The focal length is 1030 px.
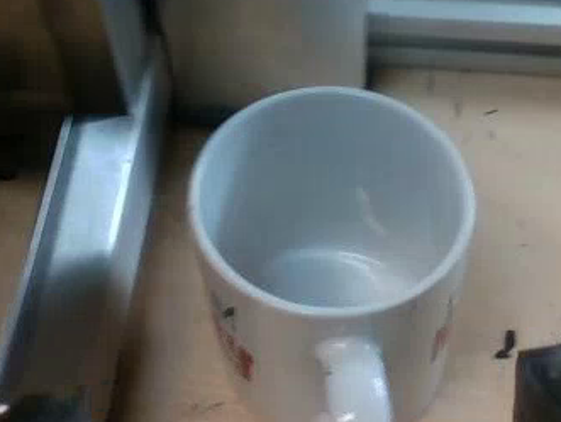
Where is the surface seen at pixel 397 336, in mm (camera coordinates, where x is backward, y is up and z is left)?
(-287, -35, -32)

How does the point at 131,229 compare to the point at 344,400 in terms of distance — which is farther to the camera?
the point at 131,229

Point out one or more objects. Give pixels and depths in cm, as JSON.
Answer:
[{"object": "mug", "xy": [331, 219], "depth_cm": 36.3}]

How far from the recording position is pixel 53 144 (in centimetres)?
35.3

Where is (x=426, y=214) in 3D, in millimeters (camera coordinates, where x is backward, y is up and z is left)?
(-326, -1, -46)

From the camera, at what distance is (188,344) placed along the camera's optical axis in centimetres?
37.3

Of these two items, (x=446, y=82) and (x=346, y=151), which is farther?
(x=446, y=82)

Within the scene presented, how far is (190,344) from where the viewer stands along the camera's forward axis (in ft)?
1.224

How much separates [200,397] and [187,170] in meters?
0.100

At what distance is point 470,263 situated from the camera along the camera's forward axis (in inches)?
15.35

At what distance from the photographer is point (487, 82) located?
440 mm

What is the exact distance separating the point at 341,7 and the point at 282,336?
0.141m

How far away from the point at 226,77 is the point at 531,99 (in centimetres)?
12.9

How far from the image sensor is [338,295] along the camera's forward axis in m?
0.378

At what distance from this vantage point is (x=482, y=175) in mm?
413

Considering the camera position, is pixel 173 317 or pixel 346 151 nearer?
pixel 346 151

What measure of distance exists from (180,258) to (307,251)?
52mm

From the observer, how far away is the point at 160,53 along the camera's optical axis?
39.5 cm
